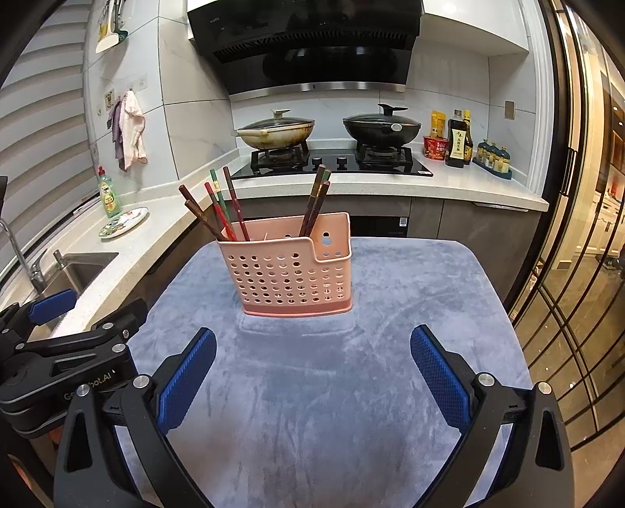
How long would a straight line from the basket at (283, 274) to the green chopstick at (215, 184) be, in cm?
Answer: 17.6 cm
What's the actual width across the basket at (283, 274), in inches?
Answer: 7.0 in
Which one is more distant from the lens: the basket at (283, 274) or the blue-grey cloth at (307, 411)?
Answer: the basket
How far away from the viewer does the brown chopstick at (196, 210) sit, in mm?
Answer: 270 mm
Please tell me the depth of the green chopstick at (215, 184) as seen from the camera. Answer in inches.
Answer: 13.4 in
